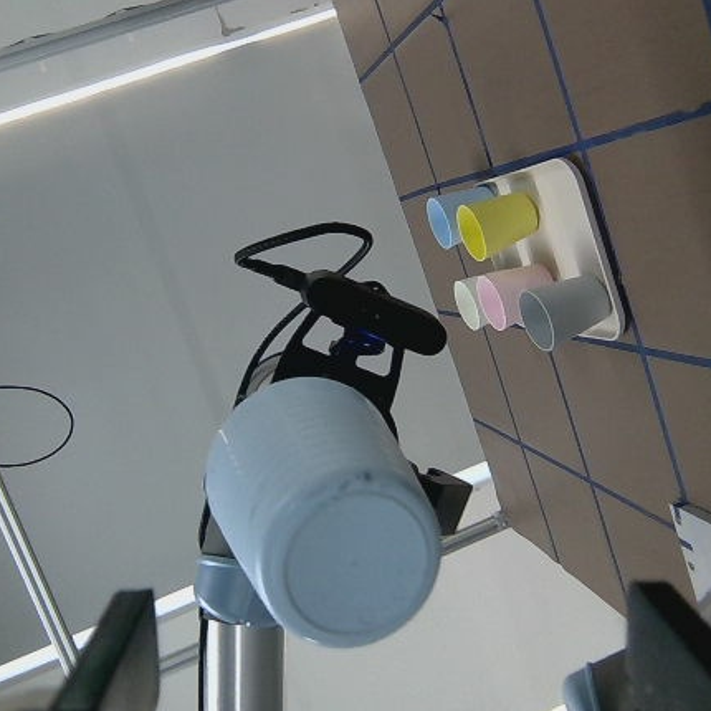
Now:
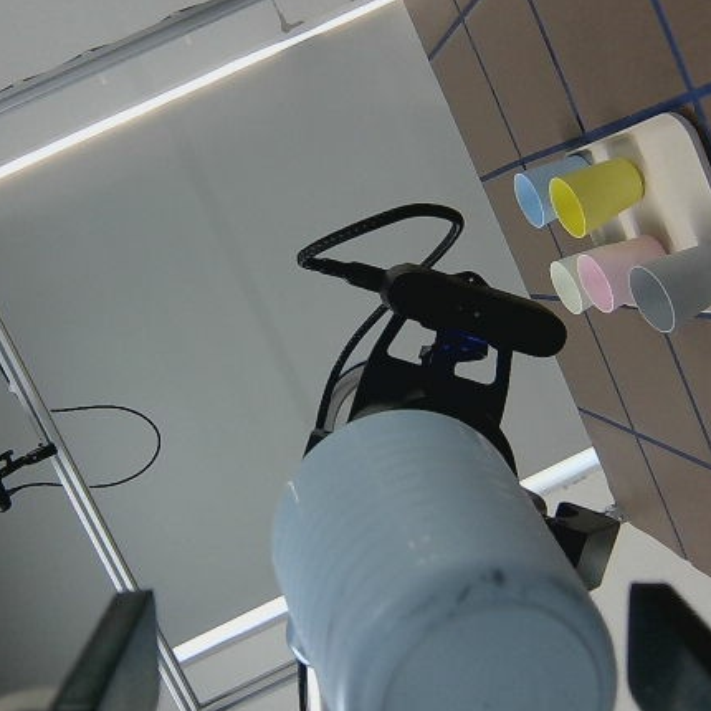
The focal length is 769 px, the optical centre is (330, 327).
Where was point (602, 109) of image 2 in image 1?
[507, 148]
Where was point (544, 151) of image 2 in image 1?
[457, 179]
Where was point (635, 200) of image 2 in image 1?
[530, 232]
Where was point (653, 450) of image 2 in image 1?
[536, 459]
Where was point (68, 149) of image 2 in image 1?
out of view
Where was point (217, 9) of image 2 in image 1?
[162, 11]
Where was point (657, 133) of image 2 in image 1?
[551, 174]
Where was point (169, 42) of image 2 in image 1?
[112, 38]
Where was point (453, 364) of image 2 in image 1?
[356, 357]
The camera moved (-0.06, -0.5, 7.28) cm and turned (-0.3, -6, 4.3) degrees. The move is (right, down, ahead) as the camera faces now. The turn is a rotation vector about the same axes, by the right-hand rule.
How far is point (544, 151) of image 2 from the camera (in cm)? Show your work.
Same point in image 1: (457, 179)
Lens distortion: small
Without the rotation = (457, 179) rotated by (0.3, 6, -4.3) degrees = (530, 159)
Shift in x = 530 − 544 = -14 px
Pixels from centre = 530 − 330 = 200 px
Depth = (focal length × move right − pixels from centre × move ahead) ÷ shift = (769 × (-0.06) − 200 × 7.28) ÷ (-14) = (-46.14 − 1456) ÷ (-14) = -1502.14 ÷ (-14) = 107.3 cm
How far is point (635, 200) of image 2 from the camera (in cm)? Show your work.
Same point in image 1: (530, 232)
Lens distortion: small
Without the rotation = (530, 232) rotated by (0.3, 6, -4.3) degrees = (611, 206)
Shift in x = 611 − 635 = -24 px
Pixels from centre = 611 − 330 = 281 px
Depth = (focal length × move right − pixels from centre × move ahead) ÷ shift = (769 × (-0.06) − 281 × 7.28) ÷ (-24) = (-46.14 − 2045.68) ÷ (-24) = -2091.82 ÷ (-24) = 87.2 cm
